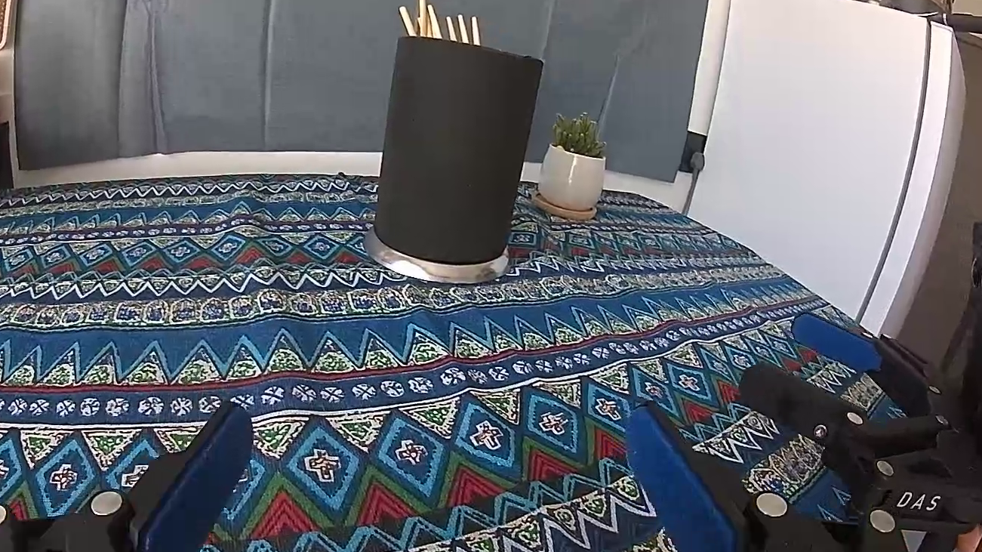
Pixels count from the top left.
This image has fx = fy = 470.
Prompt: Do you think the black holder seen at (456, 161) or the desk seen at (62, 328) is closer to the camera? Reply in plain English.
Response: It looks like the desk is nearer.

Prompt: Is the width of the black holder seen at (456, 161) above 20cm? Answer yes or no.
Response: no

Prompt: How distant is the desk seen at (62, 328) from the black holder seen at (456, 161)? Reply in plain English.
Response: ~26.7cm

